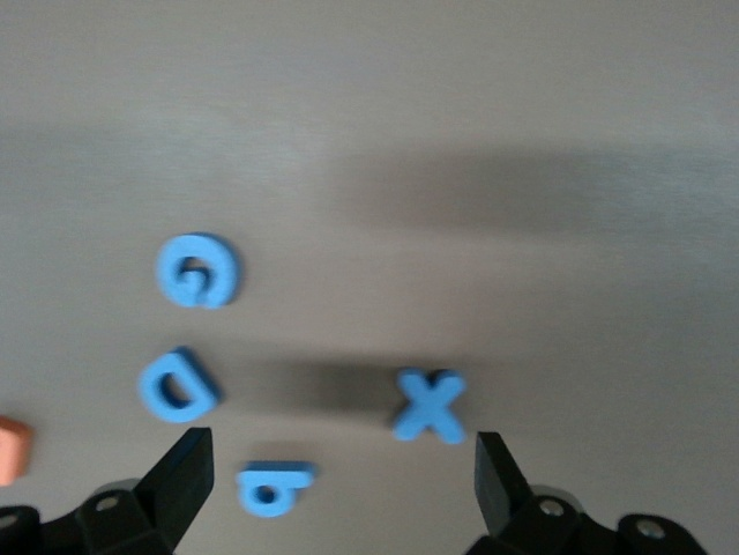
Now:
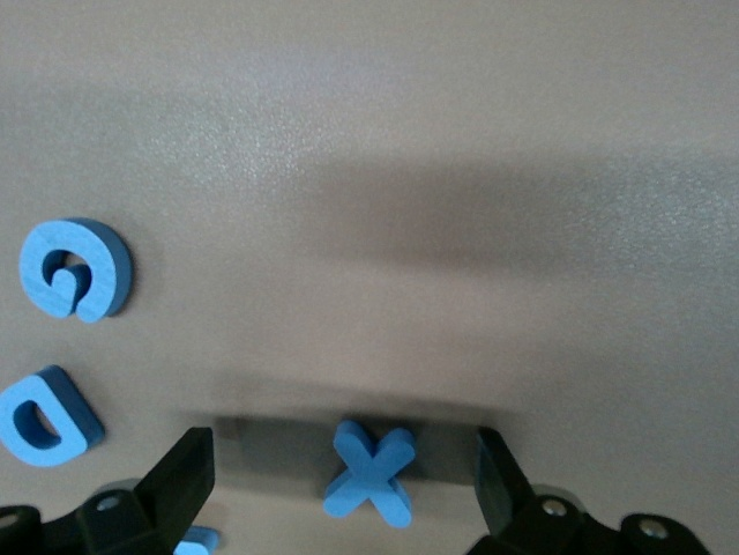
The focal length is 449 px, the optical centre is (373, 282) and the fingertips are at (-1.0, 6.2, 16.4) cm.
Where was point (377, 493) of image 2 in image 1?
[436, 420]
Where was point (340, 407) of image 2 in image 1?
[401, 354]
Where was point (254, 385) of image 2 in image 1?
[334, 346]
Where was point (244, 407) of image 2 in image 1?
[328, 364]
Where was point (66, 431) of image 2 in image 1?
[196, 394]
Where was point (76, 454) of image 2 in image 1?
[205, 411]
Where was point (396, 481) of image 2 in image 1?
[449, 410]
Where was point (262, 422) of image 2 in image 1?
[343, 373]
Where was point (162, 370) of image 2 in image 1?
[265, 342]
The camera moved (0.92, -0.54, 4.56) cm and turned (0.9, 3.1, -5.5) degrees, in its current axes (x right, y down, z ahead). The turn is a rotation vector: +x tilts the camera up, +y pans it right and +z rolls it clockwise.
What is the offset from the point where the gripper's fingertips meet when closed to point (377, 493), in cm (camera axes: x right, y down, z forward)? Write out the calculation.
Same point in image 1: (436, 420)
Lens distortion: small
Corrected for the turn = (436, 420) rotated by (-0.9, -3.1, 5.5) degrees = (398, 431)
Disparity in y = 431 - 493 = -62 px
Pixels from centre = 431 - 282 = 149 px
Depth = (focal length × move down - pixels from centre × move ahead) / disparity = (449 × (-0.54) - 149 × 4.56) / (-62) = (-242.46 - 679.44) / (-62) = -921.9 / (-62) = 14.9 cm
Right of the camera = (x - centre x) × depth / focal length = (377 - 373) × 14.9 / 449 = 0.1 cm
Down from the camera = (y - centre y) × depth / focal length = (493 - 282) × 14.9 / 449 = 7.0 cm
Offset = (right, down, depth) - fingertips = (0.1, 7.0, 14.9) - (-1.0, 6.2, 16.4) = (1.1, 0.8, -1.5) cm
Between the fingers? yes
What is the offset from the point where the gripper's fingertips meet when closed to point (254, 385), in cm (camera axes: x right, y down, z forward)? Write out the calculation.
Same point in image 1: (334, 346)
Lens distortion: small
Corrected for the turn = (334, 346) rotated by (-0.9, -3.1, 5.5) degrees = (303, 348)
Disparity in x = 303 - 254 = 49 px
Pixels from centre = 303 - 373 = -70 px
Depth = (focal length × move right - pixels from centre × move ahead) / disparity = (449 × 0.92 - (-70) × 4.56) / 49 = (413.08 - (-319.2)) / 49 = 732.28 / 49 = 14.9 cm
Right of the camera = (x - centre x) × depth / focal length = (254 - 373) × 14.9 / 449 = -3.9 cm
Down from the camera = (y - centre y) × depth / focal length = (385 - 282) × 14.9 / 449 = 3.4 cm
Offset = (right, down, depth) - fingertips = (-3.9, 3.4, 14.9) - (-1.0, 6.2, 16.4) = (-2.9, -2.8, -1.5) cm
Between the fingers? no
